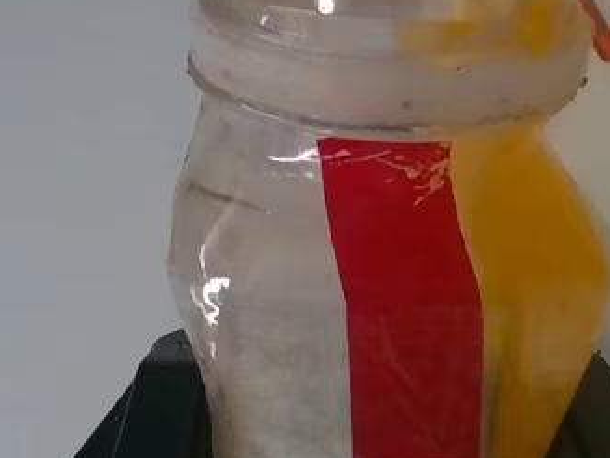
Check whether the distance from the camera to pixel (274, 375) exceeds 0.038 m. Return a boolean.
True
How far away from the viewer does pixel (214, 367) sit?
0.071 m.
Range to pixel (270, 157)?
0.068 m.
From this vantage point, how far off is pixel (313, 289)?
0.064 m.
